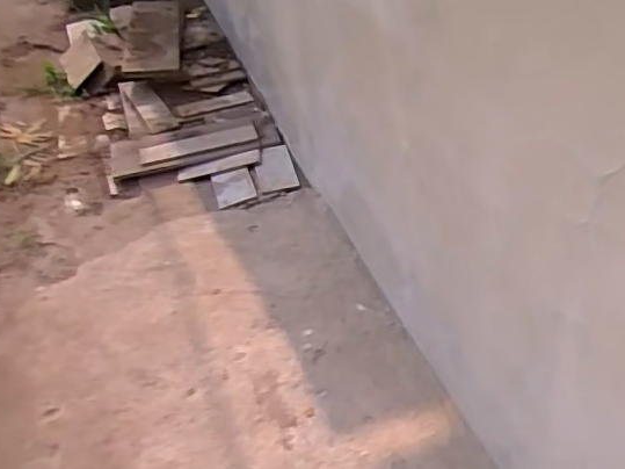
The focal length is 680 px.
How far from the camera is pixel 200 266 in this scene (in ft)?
4.479

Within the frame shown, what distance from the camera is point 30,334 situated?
1253 millimetres

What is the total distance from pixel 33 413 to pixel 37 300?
0.316 m

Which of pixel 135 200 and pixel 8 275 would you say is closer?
pixel 8 275

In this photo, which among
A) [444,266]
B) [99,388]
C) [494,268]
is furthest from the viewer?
[99,388]

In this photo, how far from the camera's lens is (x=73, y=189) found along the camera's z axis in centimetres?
170.8

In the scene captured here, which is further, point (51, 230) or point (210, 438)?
point (51, 230)

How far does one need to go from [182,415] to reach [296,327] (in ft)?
0.809

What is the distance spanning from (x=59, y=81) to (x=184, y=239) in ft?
3.891

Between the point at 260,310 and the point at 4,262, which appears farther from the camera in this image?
the point at 4,262

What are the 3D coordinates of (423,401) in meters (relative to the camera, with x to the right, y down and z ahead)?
(0.170, 0.253, 1.025)

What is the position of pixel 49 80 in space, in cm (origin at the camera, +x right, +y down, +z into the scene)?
(-90.7, -52.9, 234.9)

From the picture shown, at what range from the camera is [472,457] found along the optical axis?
93.2 centimetres

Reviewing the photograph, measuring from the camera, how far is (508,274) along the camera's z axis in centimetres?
81.4

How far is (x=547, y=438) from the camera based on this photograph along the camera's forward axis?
764 mm

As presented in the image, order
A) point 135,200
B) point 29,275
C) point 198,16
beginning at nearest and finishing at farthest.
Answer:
point 29,275 < point 135,200 < point 198,16

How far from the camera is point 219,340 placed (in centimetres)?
118.1

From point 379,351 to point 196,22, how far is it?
1720mm

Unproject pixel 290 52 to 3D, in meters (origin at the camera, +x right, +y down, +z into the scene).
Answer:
(-0.057, -0.467, 1.741)

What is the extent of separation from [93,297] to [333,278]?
47.1cm

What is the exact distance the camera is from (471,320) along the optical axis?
91.6 centimetres

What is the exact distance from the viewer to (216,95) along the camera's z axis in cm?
201.9

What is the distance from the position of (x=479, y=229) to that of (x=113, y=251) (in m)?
0.873
